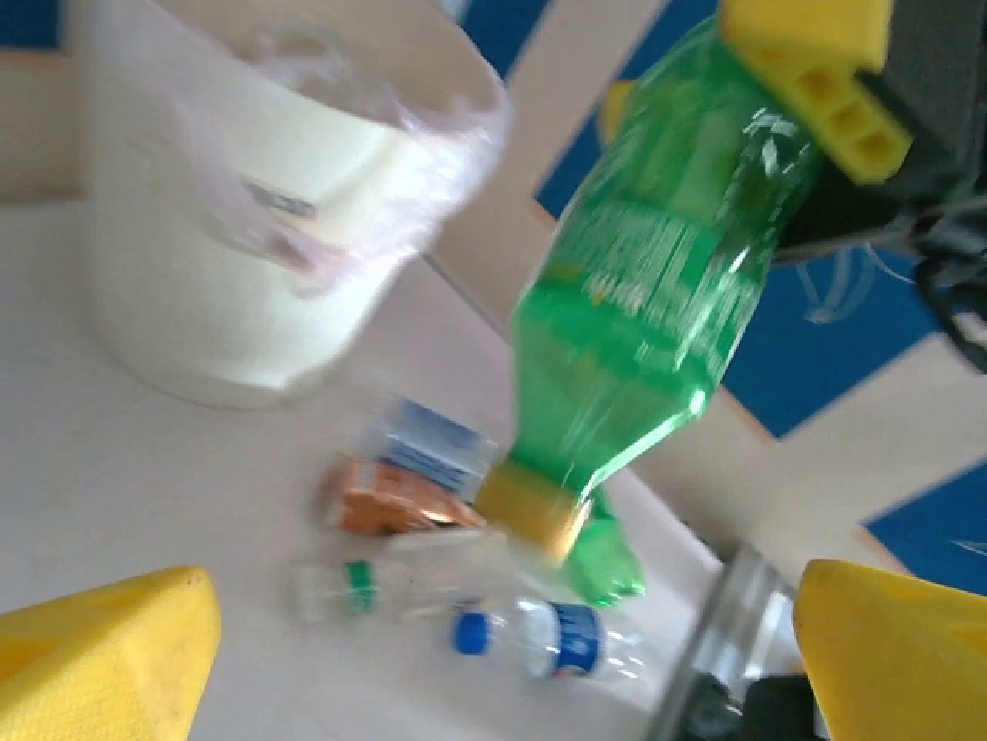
Of the white bin and the green plastic bottle at pixel [636, 312], the more remote from the camera is the white bin.
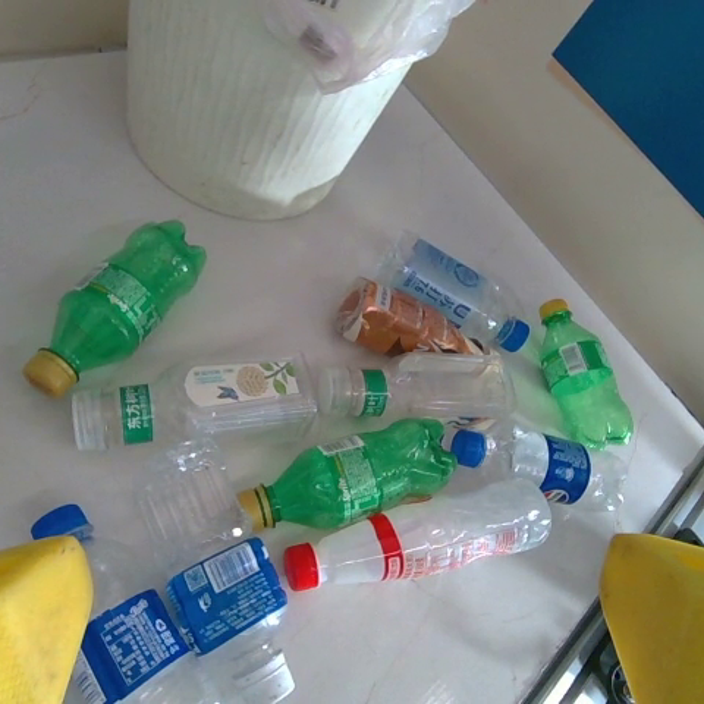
Of the blue label at pixel [232, 590] and the green bottle at pixel [126, 294], the more remote from the camera is the green bottle.
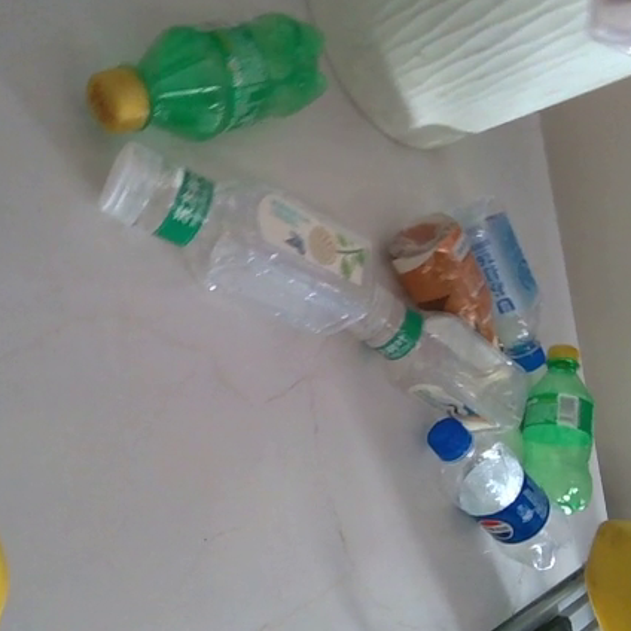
Of the blue-capped bottle at pixel [487, 484] and the green plastic bottle at pixel [203, 84], the more remote from the camera is the blue-capped bottle.
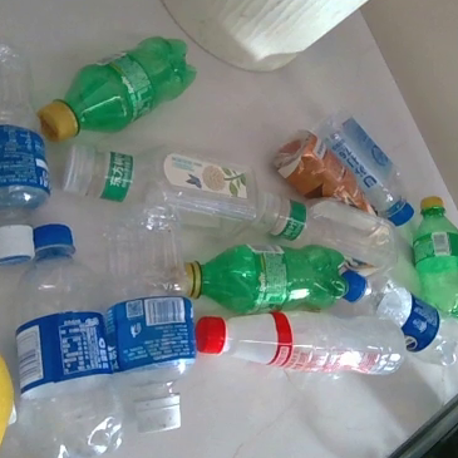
Of the blue label at pixel [60, 345] and the green bottle at pixel [116, 90], the more remote from the camera is the green bottle.
